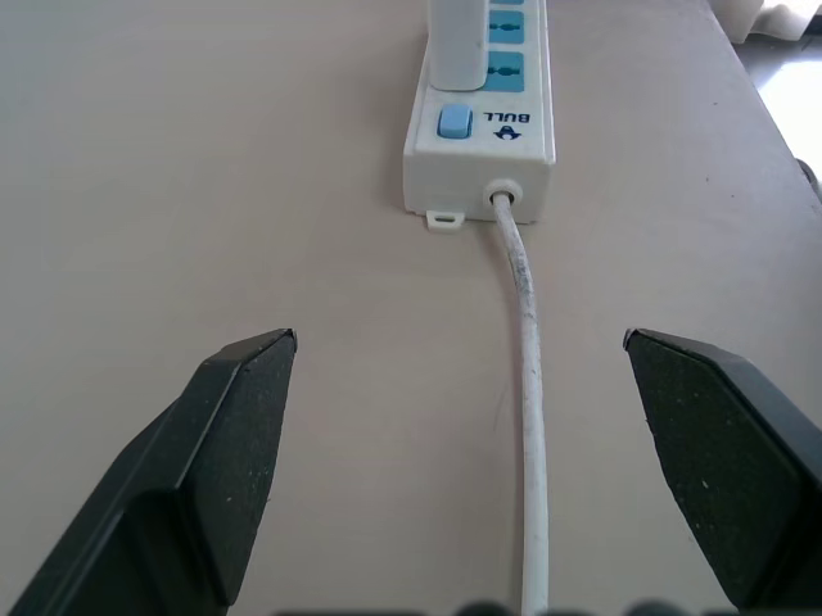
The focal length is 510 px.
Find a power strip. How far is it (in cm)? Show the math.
Location: (478, 144)
Endpoints: (412, 115), (551, 115)
Size in pixels = 551 - 412 = 139 px
Actual size ≈ 5.4 cm
Depth = focal length × actual size / size in pixels = 510 × 5.4 / 139 = 19.8 cm
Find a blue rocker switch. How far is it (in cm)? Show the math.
Location: (457, 116)
Endpoints: (439, 121), (472, 121)
Size in pixels = 472 - 439 = 33 px
Actual size ≈ 1.2 cm
Depth = focal length × actual size / size in pixels = 510 × 1.2 / 33 = 18.5 cm
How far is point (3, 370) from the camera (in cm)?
16.0
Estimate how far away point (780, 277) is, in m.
0.192
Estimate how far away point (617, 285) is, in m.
0.186
